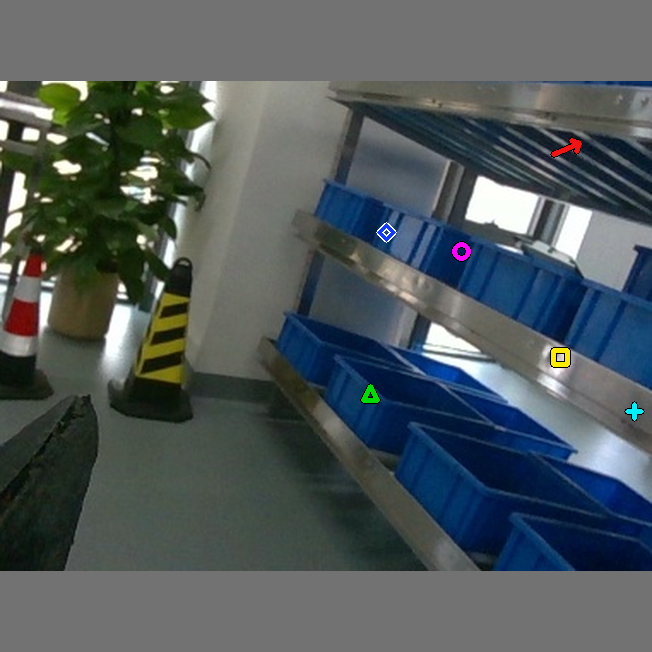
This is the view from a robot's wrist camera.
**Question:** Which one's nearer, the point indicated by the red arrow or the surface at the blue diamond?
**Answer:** the point indicated by the red arrow

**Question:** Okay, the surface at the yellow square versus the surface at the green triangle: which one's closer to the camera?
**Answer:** the surface at the yellow square

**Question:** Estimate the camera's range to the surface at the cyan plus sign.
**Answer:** about 1.35 m

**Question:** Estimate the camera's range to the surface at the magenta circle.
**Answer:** about 2.04 m

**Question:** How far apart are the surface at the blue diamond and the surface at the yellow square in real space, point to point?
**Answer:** about 0.95 m

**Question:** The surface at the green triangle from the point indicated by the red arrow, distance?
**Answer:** about 0.98 m

